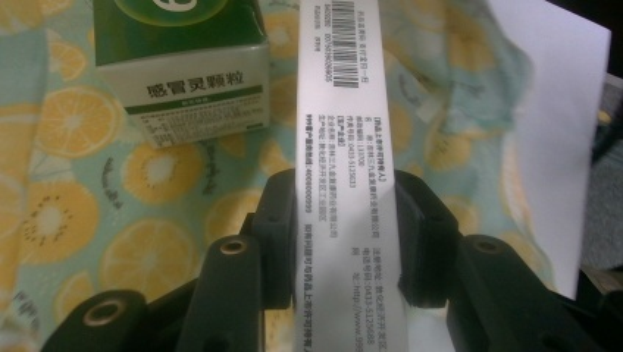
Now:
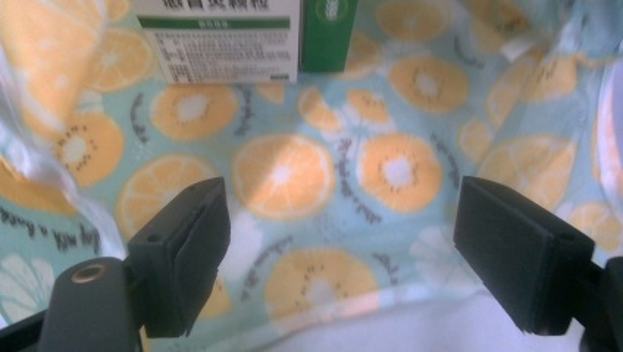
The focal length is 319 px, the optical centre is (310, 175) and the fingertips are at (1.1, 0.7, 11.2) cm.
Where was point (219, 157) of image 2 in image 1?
[190, 218]
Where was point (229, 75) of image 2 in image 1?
[210, 133]
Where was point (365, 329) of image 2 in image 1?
out of view
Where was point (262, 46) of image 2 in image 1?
[238, 108]
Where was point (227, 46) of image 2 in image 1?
[207, 113]
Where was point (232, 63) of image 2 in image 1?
[212, 124]
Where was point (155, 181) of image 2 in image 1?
[132, 246]
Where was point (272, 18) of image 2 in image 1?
[247, 87]
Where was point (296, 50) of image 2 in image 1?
[267, 105]
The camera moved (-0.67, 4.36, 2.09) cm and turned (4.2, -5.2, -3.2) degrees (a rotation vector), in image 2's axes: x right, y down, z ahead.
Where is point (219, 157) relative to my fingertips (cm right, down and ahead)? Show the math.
Same point in image 1: (190, 218)
Lens distortion: small
With the camera's turn undone = (190, 218) rotated by (-4.2, 5.2, 3.2) degrees = (218, 235)
Disparity in y = 235 - 157 = 78 px
Pixels from centre = 235 - 175 = 60 px
Depth = (focal length * move down - pixels from centre * move ahead) / disparity = (319 * 4.36 - 60 * 2.09) / 78 = (1390.84 - 125.4) / 78 = 1265.44 / 78 = 16.2 cm
Right of the camera = (x - centre x) * depth / focal length = (219 - 310) * 16.2 / 319 = -4.6 cm
Down from the camera = (y - centre y) * depth / focal length = (157 - 175) * 16.2 / 319 = -0.9 cm
From the fingertips = (right, down, depth) - fingertips = (-4.6, -0.9, 16.2) - (1.1, 0.7, 11.2) = (-5.7, -1.6, 5.0) cm
Between the fingers? no
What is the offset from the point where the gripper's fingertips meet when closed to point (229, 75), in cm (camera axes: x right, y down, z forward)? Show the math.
Same point in image 1: (210, 133)
Lens distortion: small
With the camera's turn undone = (210, 133) rotated by (-4.2, 5.2, 3.2) degrees = (243, 153)
Disparity in y = 153 - 75 = 78 px
Pixels from centre = 153 - 175 = -22 px
Depth = (focal length * move down - pixels from centre * move ahead) / disparity = (319 * 4.36 - (-22) * 2.09) / 78 = (1390.84 - (-45.98)) / 78 = 1436.82 / 78 = 18.4 cm
Right of the camera = (x - centre x) * depth / focal length = (229 - 310) * 18.4 / 319 = -4.7 cm
Down from the camera = (y - centre y) * depth / focal length = (75 - 175) * 18.4 / 319 = -5.8 cm
From the fingertips = (right, down, depth) - fingertips = (-4.7, -5.8, 18.4) - (1.1, 0.7, 11.2) = (-5.8, -6.5, 7.2) cm
Between the fingers? no
